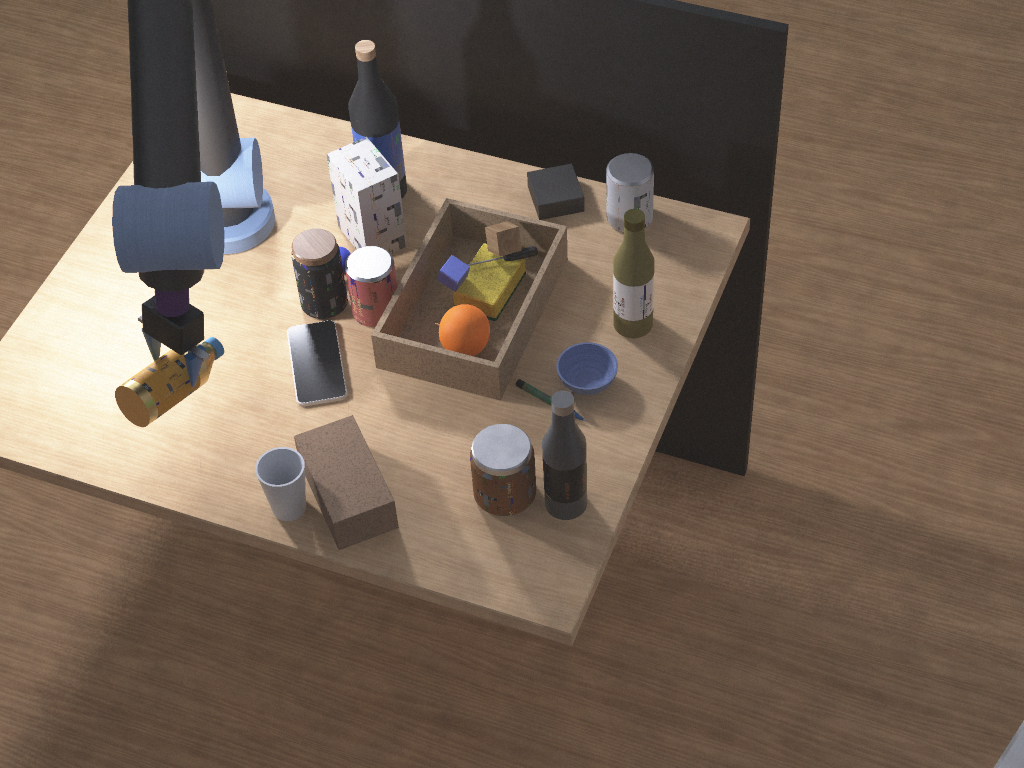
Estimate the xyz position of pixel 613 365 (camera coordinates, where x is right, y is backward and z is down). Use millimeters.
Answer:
(150, -2724, -27)

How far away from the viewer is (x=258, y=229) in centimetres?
292.7

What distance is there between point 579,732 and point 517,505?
32.41 inches

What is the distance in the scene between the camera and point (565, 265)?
2893mm

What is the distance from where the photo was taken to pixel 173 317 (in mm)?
2379

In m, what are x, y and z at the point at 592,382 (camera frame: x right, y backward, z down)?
(0.119, -2.734, -0.002)

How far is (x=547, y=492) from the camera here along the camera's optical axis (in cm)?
255.5

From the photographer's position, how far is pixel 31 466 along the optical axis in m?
2.684

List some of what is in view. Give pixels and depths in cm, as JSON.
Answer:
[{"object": "box", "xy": [346, 482], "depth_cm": 256.0}, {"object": "sponge", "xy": [490, 283], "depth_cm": 281.7}]

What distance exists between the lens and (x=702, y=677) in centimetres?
331.5

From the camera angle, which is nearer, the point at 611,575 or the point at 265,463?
the point at 265,463

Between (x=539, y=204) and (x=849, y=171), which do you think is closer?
(x=539, y=204)

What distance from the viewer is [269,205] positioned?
9.698 ft

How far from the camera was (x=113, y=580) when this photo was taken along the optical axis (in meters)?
3.503

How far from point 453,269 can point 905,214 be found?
1572 millimetres

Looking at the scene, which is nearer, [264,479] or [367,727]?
[264,479]

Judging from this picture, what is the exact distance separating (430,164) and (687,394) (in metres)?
0.734

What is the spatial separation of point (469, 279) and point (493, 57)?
1.365ft
